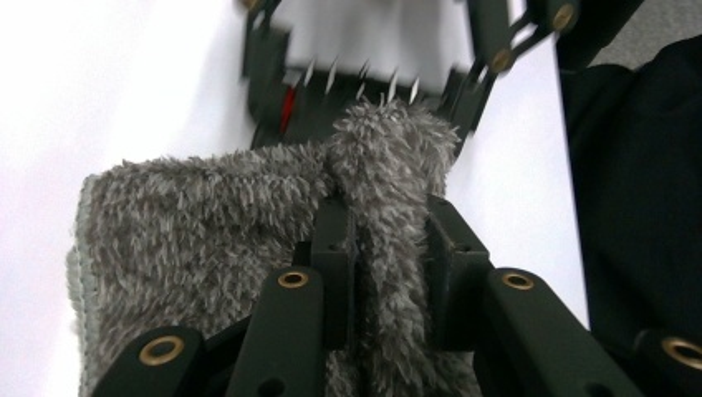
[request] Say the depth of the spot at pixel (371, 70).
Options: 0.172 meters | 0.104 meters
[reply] 0.172 meters
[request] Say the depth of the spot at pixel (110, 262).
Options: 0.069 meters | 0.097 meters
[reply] 0.097 meters
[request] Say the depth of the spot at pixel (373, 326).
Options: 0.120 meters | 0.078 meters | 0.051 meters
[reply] 0.078 meters
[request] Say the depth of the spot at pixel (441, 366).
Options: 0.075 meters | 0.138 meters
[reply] 0.075 meters
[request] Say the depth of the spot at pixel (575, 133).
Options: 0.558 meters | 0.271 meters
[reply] 0.271 meters
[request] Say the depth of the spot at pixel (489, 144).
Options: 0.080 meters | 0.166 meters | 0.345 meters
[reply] 0.166 meters
